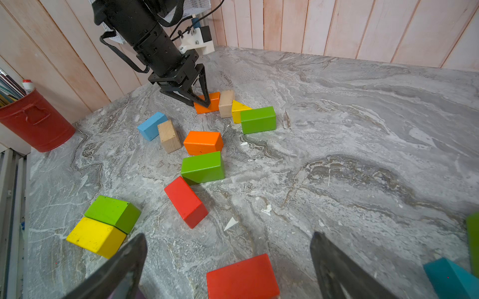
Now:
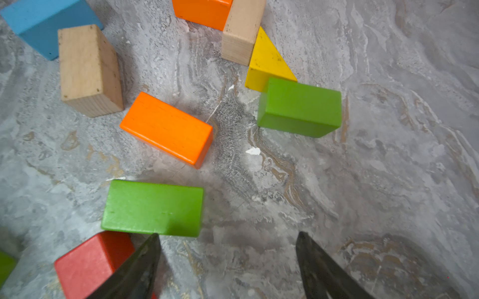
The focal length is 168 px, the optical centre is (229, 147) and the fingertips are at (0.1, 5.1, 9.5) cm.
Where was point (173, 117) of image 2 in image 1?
[203, 133]
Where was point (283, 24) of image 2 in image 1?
[246, 98]
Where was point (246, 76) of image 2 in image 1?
[233, 119]
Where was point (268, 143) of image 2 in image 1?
[250, 138]
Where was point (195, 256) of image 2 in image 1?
[224, 190]
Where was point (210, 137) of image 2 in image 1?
[220, 139]
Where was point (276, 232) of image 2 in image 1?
[264, 170]
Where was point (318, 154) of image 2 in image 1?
[277, 135]
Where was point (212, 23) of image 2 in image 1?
[214, 108]
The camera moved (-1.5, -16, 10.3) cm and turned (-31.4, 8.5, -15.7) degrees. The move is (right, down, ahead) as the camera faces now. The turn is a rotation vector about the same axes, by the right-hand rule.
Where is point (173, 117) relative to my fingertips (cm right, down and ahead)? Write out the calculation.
Match in image 1: (203, 133)
Lens distortion: small
Corrected for the turn = (203, 133) rotated by (31.4, -8.5, 15.7) degrees = (188, 9)
Shift in y = 9 - 117 = -108 px
Pixels from centre = 9 - 147 = -138 px
Depth = (focal length * move down - pixels from centre * move ahead) / shift = (168 * (-16) - (-138) * 10.3) / (-108) = (-2688 - (-1421.4)) / (-108) = -1266.6 / (-108) = 11.7 cm
Right of the camera = (x - centre x) * depth / focal length = (173 - 229) * 11.7 / 168 = -3.9 cm
Down from the camera = (y - centre y) * depth / focal length = (117 - 147) * 11.7 / 168 = -2.1 cm
Offset = (right, down, depth) - fingertips = (-3.9, -2.1, 11.7) - (0.1, 5.1, 9.5) = (-4.0, -7.2, 2.2) cm
Between the fingers? no
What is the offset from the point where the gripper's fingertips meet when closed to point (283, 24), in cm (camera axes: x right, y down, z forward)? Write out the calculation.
Match in image 1: (246, 98)
Lens distortion: small
Corrected for the turn = (246, 98) rotated by (31.4, -8.5, 15.7) degrees = (256, -27)
Shift in y = -27 - 24 = -51 px
Pixels from centre = -27 - 147 = -174 px
Depth = (focal length * move down - pixels from centre * move ahead) / shift = (168 * (-16) - (-174) * 10.3) / (-51) = (-2688 - (-1792.2)) / (-51) = -895.8 / (-51) = 17.6 cm
Right of the camera ~ 5.6 cm
Down from the camera ~ -12.1 cm
Offset = (right, down, depth) - fingertips = (5.6, -12.1, 17.6) - (0.1, 5.1, 9.5) = (5.5, -17.2, 8.1) cm
Between the fingers? no
